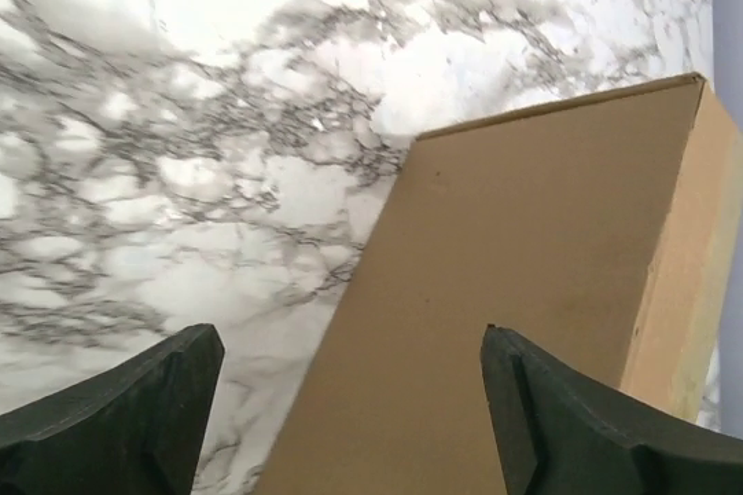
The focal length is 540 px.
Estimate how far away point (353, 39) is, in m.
0.339
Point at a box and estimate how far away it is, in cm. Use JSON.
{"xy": [572, 223], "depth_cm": 24.3}
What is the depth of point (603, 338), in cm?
20.6
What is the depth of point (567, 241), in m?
0.239
